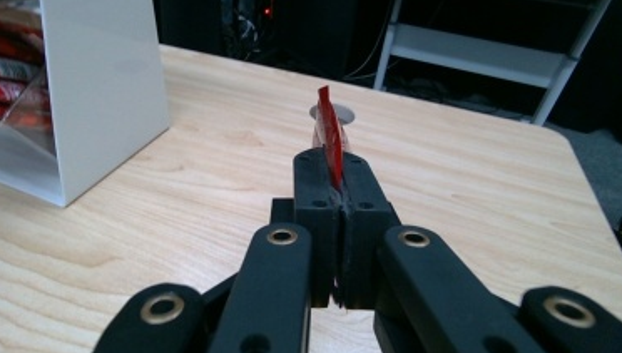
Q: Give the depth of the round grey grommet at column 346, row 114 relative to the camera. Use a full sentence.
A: The distance between the lens and the round grey grommet at column 346, row 114 is 40.3cm.
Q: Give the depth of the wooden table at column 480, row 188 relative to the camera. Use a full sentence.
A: The distance between the lens and the wooden table at column 480, row 188 is 32.1cm.
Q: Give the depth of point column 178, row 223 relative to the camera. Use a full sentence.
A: The distance between the lens and point column 178, row 223 is 25.3cm.
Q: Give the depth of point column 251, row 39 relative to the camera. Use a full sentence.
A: The distance between the lens and point column 251, row 39 is 182.2cm.
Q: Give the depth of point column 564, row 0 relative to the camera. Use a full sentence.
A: The distance between the lens and point column 564, row 0 is 146.4cm.
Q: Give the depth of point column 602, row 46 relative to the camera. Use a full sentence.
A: The distance between the lens and point column 602, row 46 is 166.1cm.
